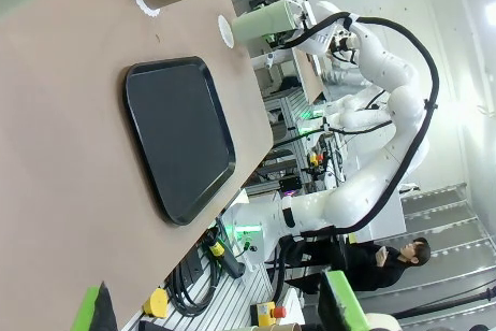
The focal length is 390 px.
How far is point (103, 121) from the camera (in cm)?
49.8
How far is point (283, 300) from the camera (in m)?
1.28
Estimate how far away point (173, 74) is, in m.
0.70
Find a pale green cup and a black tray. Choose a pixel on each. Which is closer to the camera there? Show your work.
Pale green cup: pixel (273, 18), depth ≈ 106.8 cm
Black tray: pixel (171, 96), depth ≈ 67.6 cm
Compare the depths: 67.6 < 106.8
Answer: black tray
